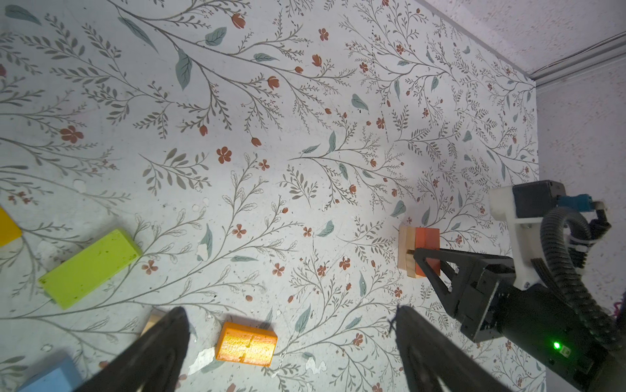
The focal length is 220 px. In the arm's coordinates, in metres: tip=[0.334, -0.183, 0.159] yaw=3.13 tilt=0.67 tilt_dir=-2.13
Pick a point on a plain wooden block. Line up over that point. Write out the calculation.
Plain wooden block: at (406, 251)
Going straight down, the gripper lands at: (237, 257)
Offset right in the image ≈ 0.236 m
Offset up in the image ≈ -0.007 m, after correcting for the viewing angle (in raw pixels, the point is above the landing spot)
Image right, in the arm's axes = (cos(yaw), sin(yaw)) = (cos(3.13), sin(3.13)) = (-1.000, 0.012)
Image up, in the arm's axes = (-sin(yaw), cos(yaw)) = (-0.012, -1.000)
Move = offset right × image right + offset up × image up = 0.236 × (-1.000, 0.012) + (-0.007) × (-0.012, -1.000) = (-0.236, 0.010) m
Target = tip + move = (0.334, -0.183) + (-0.236, 0.010) = (0.098, -0.173) m
Distance to move = √((-0.236)² + 0.010²) = 0.236 m
Lined up before moving (within 0.02 m)? 0.236 ≥ 0.02, so no
